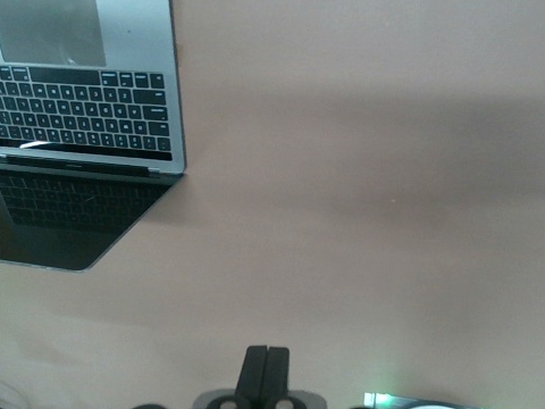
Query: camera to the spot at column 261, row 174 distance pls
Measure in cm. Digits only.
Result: 53.1
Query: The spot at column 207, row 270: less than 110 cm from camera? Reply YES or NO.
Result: YES
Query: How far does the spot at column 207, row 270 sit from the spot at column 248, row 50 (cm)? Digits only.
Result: 29.6
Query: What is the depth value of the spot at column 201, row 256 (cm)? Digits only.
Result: 60.2
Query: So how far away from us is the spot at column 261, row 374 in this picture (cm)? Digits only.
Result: 13.6
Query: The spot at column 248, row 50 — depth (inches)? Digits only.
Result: 18.7
